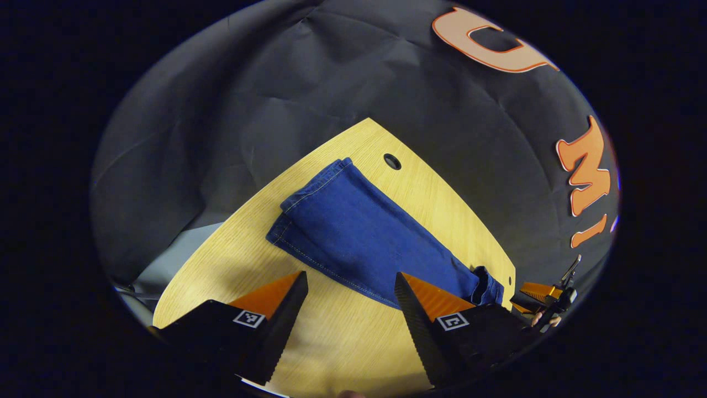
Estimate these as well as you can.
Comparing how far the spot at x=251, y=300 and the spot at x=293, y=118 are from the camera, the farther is the spot at x=293, y=118.
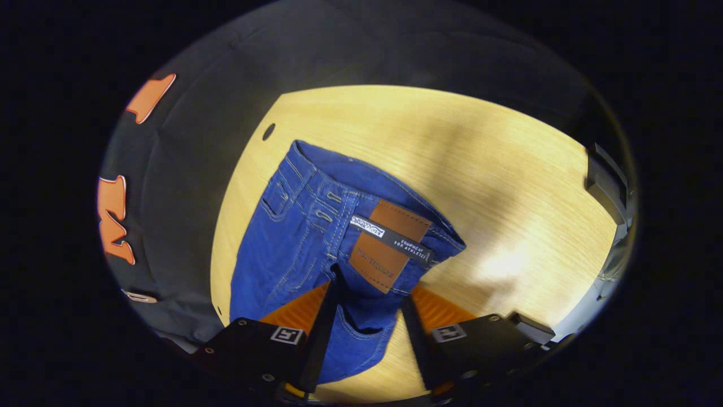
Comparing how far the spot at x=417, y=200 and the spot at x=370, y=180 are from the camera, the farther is the spot at x=370, y=180.
